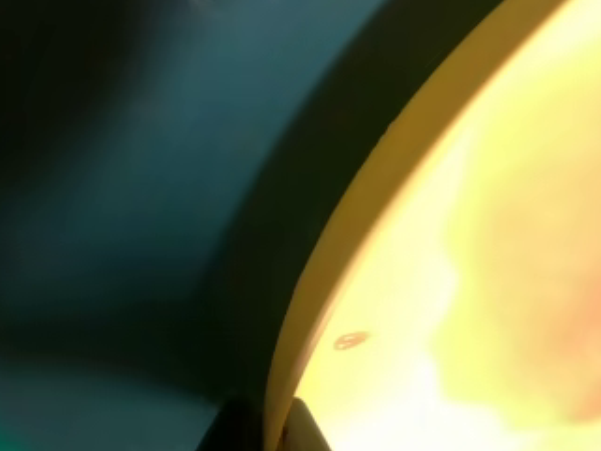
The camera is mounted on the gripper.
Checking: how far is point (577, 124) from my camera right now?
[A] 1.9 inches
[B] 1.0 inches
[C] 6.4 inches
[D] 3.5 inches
D
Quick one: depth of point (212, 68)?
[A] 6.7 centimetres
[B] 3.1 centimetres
A
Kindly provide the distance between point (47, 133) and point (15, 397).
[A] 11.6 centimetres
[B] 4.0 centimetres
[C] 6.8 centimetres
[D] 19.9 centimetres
B
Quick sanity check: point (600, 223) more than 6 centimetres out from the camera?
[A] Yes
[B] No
A
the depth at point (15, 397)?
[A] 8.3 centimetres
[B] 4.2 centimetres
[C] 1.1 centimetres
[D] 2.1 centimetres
A
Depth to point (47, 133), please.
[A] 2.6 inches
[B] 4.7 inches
A
